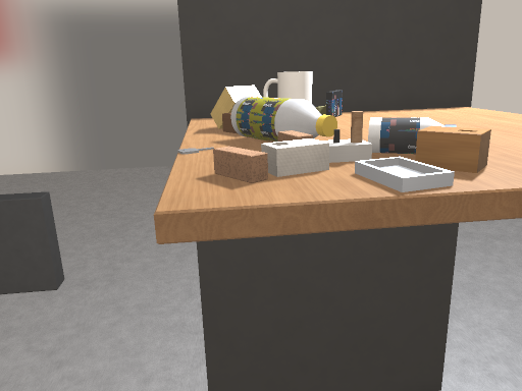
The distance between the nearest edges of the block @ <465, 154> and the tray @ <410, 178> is 2.1 centimeters.
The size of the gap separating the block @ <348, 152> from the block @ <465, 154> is 5.7 centimeters.
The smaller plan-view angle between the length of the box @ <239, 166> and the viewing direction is 41 degrees.
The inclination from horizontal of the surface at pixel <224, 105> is 89 degrees.
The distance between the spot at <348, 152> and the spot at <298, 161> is 8.8 centimeters.
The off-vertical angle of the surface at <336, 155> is 0 degrees.
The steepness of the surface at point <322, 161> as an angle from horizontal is 90 degrees.
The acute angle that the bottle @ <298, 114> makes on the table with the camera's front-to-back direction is 36 degrees.
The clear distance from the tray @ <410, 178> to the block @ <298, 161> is 3.2 centimeters.
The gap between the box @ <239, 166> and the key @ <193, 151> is 13.4 centimeters.
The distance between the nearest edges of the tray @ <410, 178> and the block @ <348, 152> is 5.1 centimeters.
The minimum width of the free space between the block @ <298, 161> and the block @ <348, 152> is 0.8 centimeters.
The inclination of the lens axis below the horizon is 16 degrees.
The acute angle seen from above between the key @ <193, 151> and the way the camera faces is 63 degrees.
